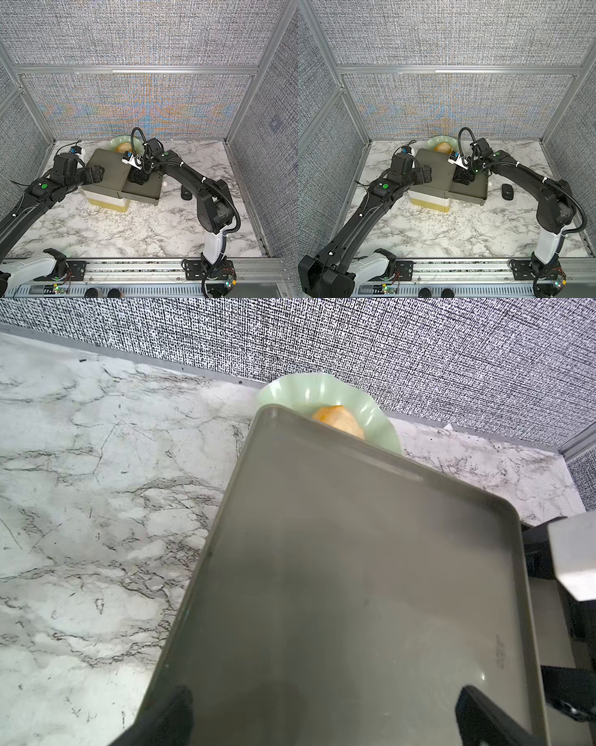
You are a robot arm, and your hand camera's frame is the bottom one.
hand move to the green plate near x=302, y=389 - left 2 cm / up 10 cm / forward 40 cm
